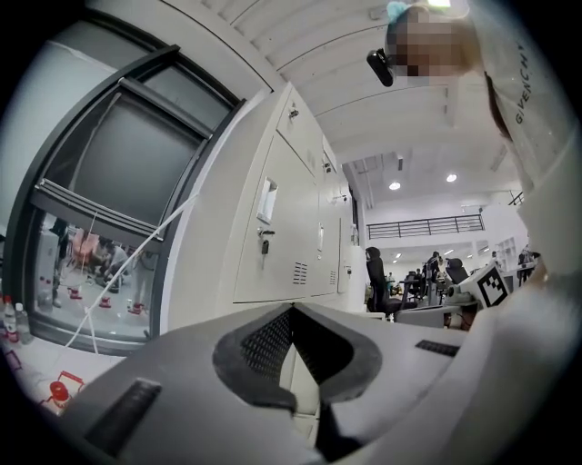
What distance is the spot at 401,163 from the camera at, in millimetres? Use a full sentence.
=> From the viewpoint of this photo, the spot at 401,163 is 3821 mm away.
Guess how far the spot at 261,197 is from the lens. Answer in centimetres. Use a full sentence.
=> The camera is separated from the spot at 261,197 by 29.0 cm.
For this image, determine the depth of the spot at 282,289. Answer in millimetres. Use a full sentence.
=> Looking through the camera, the spot at 282,289 is about 320 mm away.
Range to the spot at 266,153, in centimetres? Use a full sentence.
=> The depth of the spot at 266,153 is 31.3 cm.
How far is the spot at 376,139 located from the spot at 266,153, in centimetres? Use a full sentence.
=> Measured in 3D, the distance from the spot at 376,139 to the spot at 266,153 is 203.8 cm.
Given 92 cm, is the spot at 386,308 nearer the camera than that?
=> no
